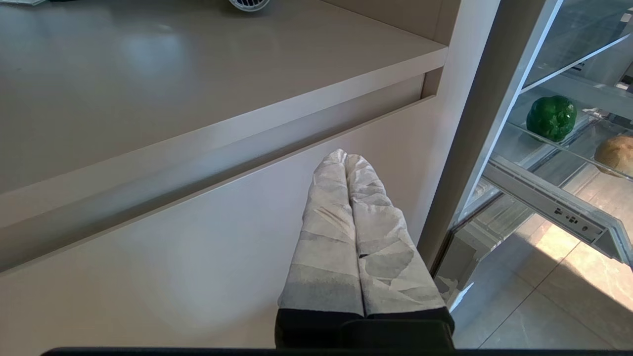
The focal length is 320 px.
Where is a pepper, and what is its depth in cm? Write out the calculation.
Pixel: (551, 118)
Opposite edges: (543, 136), (562, 95)
Apparent size = sqrt((562 - 543)^2 + (136 - 95)^2) = 45 px
Real size: about 8.4 cm
Distance from the camera = focal length * real size / apparent size = 320 * 8.4 / 45 = 59.7 cm
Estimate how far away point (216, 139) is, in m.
0.194
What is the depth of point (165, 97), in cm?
21.4
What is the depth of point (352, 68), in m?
0.248
